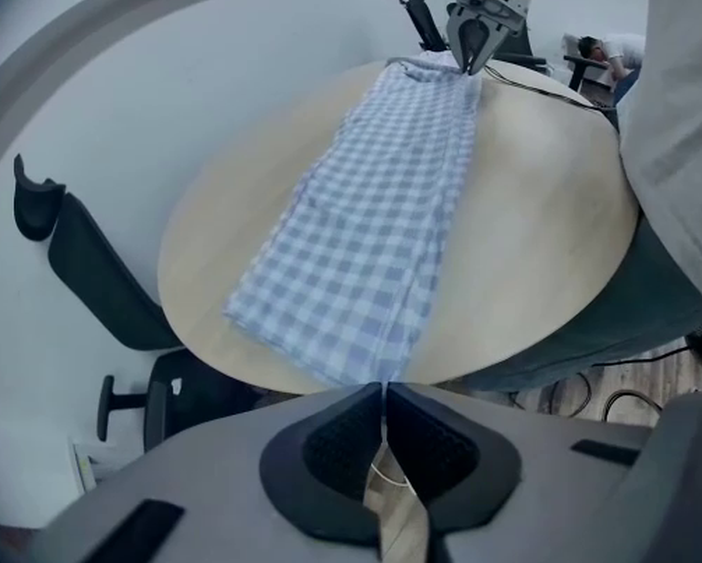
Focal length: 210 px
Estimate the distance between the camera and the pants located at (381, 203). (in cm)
17 cm
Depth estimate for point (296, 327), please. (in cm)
16 cm
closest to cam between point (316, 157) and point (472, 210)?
point (472, 210)
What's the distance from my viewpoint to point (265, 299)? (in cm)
17 cm
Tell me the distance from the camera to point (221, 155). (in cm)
47 cm
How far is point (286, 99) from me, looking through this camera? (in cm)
56 cm
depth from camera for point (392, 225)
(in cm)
16 cm
